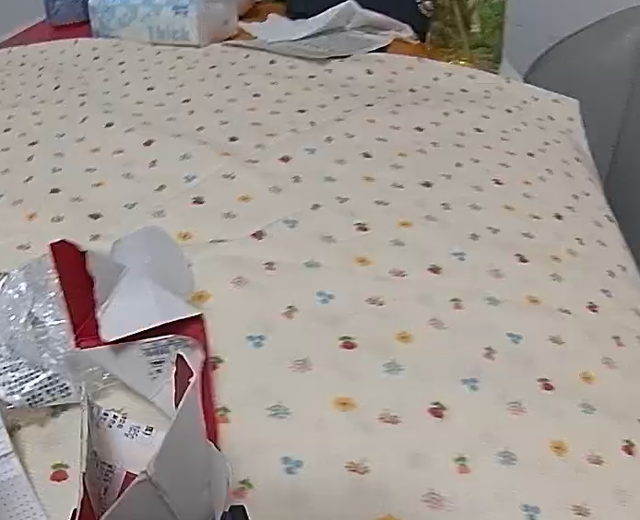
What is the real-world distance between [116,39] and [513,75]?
450 millimetres

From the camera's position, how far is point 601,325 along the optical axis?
0.268 m

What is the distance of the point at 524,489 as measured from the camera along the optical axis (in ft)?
0.615

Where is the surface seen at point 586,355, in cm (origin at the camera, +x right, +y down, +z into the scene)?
(13.1, 3.7, 24.9)

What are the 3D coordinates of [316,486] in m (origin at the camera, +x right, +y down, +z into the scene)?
(0.001, 0.074, 0.178)

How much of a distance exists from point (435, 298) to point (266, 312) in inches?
3.20

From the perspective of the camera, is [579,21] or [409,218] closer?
[409,218]

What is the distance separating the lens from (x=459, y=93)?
50.7 centimetres

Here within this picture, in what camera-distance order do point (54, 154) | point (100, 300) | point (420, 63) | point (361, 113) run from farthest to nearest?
point (420, 63) → point (361, 113) → point (54, 154) → point (100, 300)

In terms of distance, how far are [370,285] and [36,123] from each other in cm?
29.6

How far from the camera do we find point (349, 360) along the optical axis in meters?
0.226

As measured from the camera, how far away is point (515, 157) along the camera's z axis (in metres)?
0.412

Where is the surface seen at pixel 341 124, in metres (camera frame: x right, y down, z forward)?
(0.019, -0.099, 0.408)

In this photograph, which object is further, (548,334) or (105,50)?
(105,50)

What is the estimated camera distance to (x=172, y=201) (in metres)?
0.306

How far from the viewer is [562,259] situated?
0.310 m

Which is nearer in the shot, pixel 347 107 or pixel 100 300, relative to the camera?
pixel 100 300

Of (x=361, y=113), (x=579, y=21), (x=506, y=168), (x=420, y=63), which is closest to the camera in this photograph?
(x=506, y=168)

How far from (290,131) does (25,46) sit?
1.276ft

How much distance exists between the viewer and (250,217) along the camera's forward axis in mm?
299

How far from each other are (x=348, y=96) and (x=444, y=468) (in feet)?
1.122

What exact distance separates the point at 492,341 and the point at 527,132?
0.280 m

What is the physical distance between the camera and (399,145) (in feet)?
1.299
